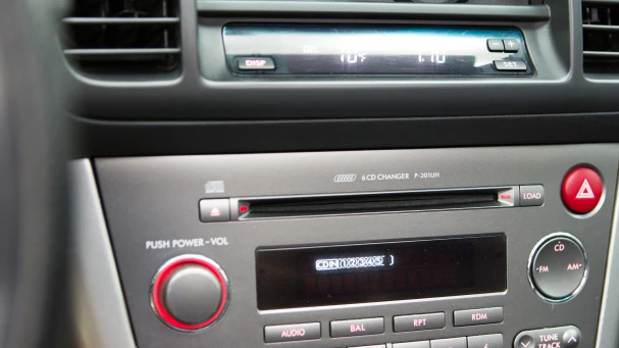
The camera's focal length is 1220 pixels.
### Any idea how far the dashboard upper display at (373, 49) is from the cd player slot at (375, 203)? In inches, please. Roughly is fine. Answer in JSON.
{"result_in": 3}

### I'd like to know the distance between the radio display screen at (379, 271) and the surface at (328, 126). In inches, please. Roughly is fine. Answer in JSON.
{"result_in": 3}

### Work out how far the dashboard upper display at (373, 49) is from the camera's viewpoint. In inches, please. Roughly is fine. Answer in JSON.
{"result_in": 21}

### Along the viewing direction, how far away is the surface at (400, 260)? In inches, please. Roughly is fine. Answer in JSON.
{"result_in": 22}

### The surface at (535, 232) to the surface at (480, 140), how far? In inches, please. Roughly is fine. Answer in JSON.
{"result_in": 2}

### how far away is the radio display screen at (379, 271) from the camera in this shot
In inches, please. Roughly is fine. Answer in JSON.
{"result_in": 22}

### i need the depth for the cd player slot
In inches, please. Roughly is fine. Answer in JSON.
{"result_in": 22}

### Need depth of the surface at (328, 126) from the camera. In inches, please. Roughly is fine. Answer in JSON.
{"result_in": 21}

